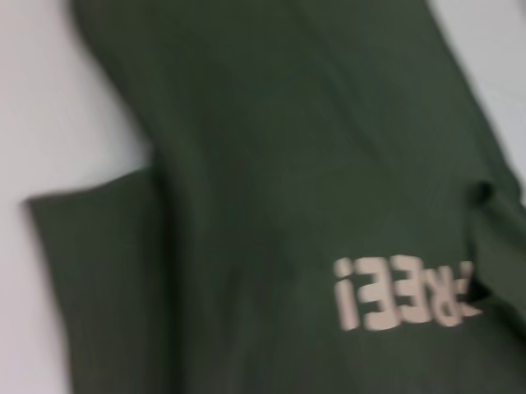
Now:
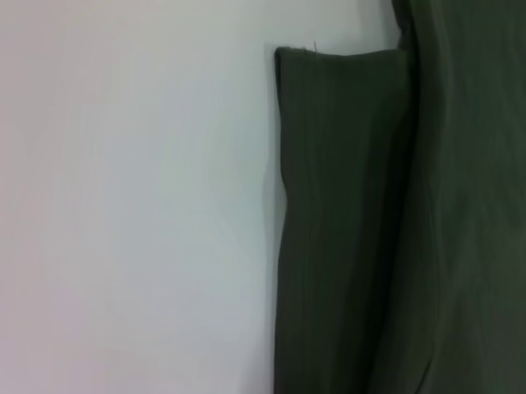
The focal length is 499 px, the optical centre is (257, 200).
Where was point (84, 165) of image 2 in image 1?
out of view
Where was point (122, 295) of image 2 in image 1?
out of view
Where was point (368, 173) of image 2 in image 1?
[142, 278]
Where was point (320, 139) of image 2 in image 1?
[86, 264]
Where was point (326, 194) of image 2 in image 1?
[102, 311]
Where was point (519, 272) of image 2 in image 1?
[305, 316]
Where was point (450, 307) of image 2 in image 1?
[239, 372]
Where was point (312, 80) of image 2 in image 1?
[68, 214]
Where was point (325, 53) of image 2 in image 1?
[79, 186]
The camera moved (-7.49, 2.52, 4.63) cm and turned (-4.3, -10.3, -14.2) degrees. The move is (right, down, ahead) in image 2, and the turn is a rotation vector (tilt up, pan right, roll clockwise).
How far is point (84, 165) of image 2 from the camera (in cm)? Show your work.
Same point in image 1: out of view, so can't triangulate
Depth by eye ~ 18.3 cm
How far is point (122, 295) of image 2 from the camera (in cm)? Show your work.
Same point in image 1: out of view, so can't triangulate
Depth by eye ~ 18.2 cm
